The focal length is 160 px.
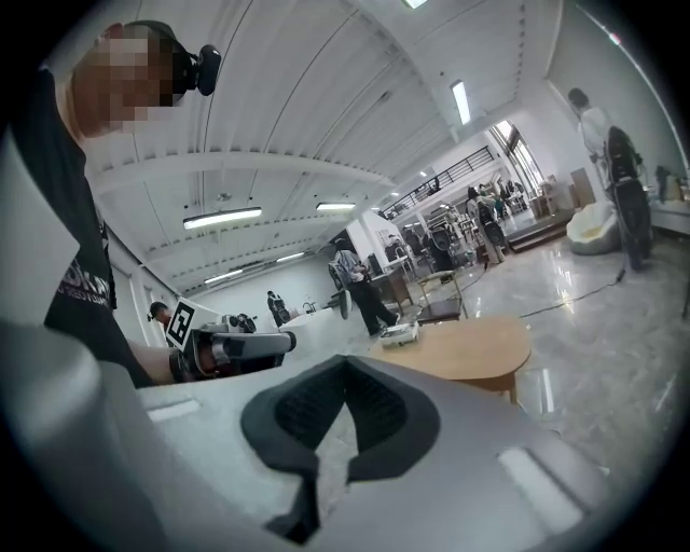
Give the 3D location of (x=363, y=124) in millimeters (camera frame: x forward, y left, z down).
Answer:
(1880, -265, -2218)

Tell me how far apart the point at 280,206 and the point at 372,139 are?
7.184 feet

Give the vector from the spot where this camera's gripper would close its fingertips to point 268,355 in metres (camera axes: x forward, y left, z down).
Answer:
(0.081, 0.093, 0.051)

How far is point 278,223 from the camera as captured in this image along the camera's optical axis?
3.783m

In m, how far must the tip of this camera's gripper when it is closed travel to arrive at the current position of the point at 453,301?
1.628

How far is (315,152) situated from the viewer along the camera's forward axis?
212.6 centimetres

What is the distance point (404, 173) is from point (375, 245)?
2403mm

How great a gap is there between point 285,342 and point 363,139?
122.25 inches

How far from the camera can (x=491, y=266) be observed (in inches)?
102.08

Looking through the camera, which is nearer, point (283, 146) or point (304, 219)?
point (283, 146)

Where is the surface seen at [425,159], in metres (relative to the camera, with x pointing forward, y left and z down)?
(3.347, -2.000, -2.927)

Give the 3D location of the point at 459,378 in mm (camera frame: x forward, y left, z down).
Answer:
(544, -490, 447)

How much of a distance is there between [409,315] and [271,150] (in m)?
3.197

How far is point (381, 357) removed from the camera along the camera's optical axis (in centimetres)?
102.2

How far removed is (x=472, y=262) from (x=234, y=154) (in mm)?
4862

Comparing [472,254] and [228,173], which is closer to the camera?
[228,173]

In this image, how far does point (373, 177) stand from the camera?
3.388 m

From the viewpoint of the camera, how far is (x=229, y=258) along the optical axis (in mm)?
4130

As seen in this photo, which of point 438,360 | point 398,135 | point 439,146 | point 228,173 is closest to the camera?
point 438,360

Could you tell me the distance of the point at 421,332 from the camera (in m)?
1.076

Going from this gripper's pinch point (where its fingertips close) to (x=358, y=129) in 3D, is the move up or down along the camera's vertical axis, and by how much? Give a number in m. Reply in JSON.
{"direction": "up", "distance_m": 2.236}

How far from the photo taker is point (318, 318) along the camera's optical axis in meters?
3.159

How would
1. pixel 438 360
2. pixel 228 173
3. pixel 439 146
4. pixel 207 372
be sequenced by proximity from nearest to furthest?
pixel 207 372 → pixel 438 360 → pixel 228 173 → pixel 439 146

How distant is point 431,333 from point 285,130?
2563 mm

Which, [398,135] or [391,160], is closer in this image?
[398,135]

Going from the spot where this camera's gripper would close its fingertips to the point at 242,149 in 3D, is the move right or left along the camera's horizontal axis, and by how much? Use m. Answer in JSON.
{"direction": "left", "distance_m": 1.228}

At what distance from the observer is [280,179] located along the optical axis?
2.368 m
